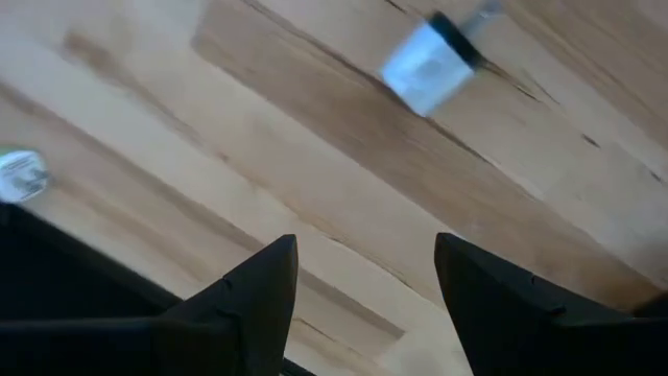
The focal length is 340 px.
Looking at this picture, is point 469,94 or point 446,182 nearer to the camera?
point 469,94

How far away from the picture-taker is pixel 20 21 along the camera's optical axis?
0.19m

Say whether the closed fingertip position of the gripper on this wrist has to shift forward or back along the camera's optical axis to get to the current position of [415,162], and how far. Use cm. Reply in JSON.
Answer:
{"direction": "forward", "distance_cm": 8.2}

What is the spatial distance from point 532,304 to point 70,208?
298mm

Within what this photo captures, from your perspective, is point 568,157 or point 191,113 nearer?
point 568,157

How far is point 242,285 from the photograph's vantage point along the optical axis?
0.07 meters

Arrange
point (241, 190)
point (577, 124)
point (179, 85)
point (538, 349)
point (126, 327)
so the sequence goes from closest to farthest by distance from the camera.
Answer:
point (126, 327) < point (538, 349) < point (577, 124) < point (179, 85) < point (241, 190)

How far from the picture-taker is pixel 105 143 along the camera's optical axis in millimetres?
216

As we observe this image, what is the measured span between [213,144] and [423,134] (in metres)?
0.12

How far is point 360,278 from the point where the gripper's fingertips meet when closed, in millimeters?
135

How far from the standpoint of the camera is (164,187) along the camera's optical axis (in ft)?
0.74

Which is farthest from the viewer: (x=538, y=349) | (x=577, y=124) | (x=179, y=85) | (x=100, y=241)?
(x=100, y=241)

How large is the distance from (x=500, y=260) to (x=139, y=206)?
236mm

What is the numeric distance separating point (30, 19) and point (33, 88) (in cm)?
4.1

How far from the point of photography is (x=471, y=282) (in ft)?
0.27

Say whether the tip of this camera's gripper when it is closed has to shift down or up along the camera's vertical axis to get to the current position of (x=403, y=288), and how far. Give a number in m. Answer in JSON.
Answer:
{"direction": "down", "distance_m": 0.052}

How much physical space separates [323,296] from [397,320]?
0.189ft

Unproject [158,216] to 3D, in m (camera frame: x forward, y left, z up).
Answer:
(0.237, 0.129, -0.021)

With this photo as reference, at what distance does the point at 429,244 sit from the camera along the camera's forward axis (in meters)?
0.21

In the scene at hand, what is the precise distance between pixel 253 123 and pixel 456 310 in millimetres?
149

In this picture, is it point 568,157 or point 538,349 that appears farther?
point 568,157

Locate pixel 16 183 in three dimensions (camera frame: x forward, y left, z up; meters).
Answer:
(0.214, 0.208, 0.003)

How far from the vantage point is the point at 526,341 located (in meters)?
0.06

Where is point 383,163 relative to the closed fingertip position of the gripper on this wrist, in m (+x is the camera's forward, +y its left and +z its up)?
(0.085, -0.014, 0.032)

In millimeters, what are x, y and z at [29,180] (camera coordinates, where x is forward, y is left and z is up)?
(221, 206, 5)

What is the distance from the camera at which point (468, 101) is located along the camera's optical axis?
0.17 m

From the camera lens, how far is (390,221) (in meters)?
0.21
